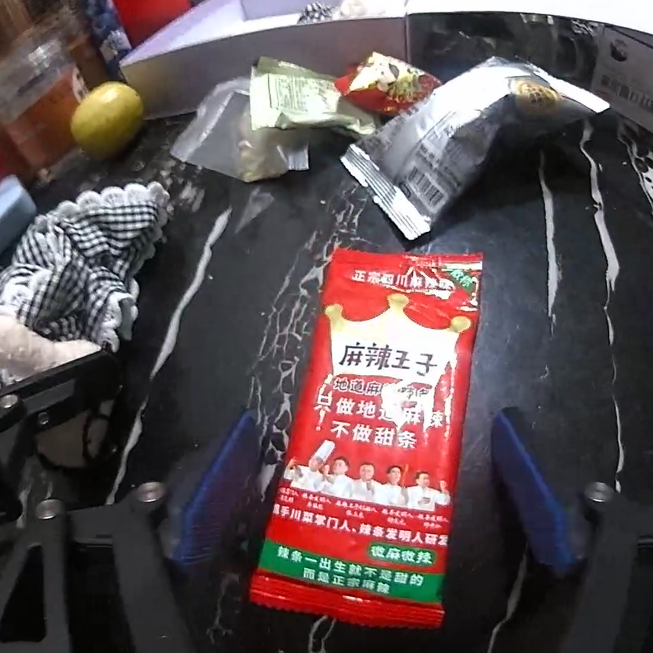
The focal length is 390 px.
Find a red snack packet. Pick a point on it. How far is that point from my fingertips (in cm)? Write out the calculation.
Where the fingertips would meet: at (378, 413), depth ≈ 12.9 cm
Red snack packet: at (383, 425), depth ≈ 11.7 cm
Forward = object depth − fingertip depth = 11.7 − 12.9 = -1.2 cm
Right of the fingertips ≈ 0.2 cm
Down from the fingertips ≈ 0.1 cm
Straight-line distance = √(forward² + right² + down²) = √((-1.2)² + 0.2² + 0.1²) = 1.2 cm
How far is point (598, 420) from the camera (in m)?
0.118
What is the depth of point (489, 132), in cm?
15.0
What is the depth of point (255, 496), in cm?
11.6
